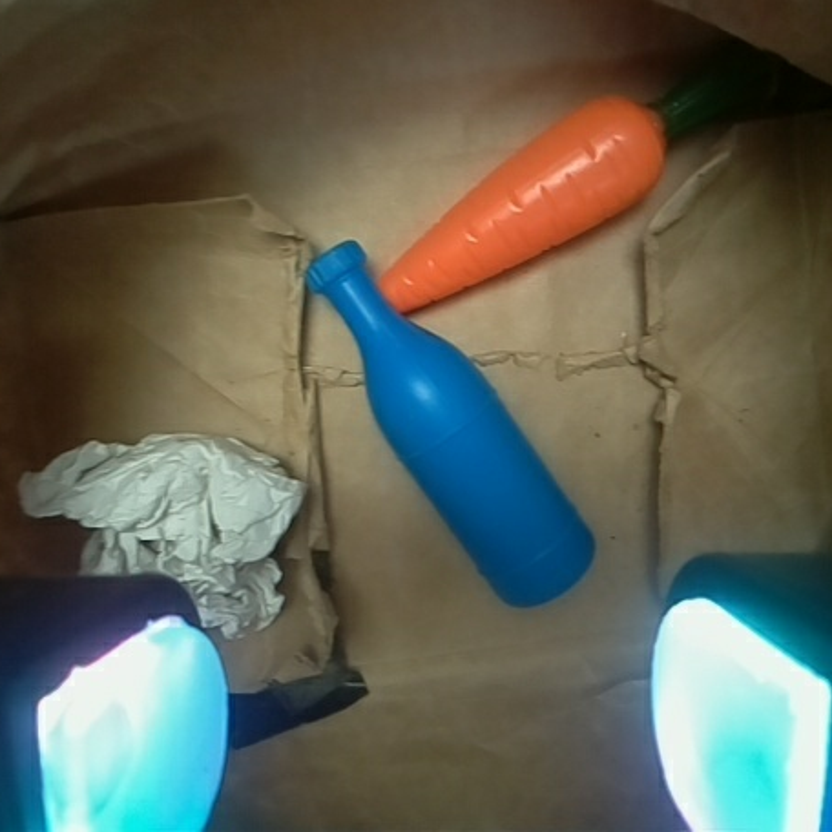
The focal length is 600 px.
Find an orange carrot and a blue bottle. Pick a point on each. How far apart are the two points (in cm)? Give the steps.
Orange carrot: pixel (535, 199), depth ≈ 15.5 cm
Blue bottle: pixel (455, 435), depth ≈ 15.3 cm
Gap in the image plane ≈ 6.4 cm
Depth gap = 15.5 - 15.3 = 0.2 cm
Total distance = √(gap in the image plane² + depth gap²) = √(6.4² + 0.2²) = 6.4 cm
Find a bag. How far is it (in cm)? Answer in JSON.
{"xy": [112, 322], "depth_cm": 17.8}
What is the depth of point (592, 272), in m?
0.177
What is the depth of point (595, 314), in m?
0.179
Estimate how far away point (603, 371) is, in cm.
18.1
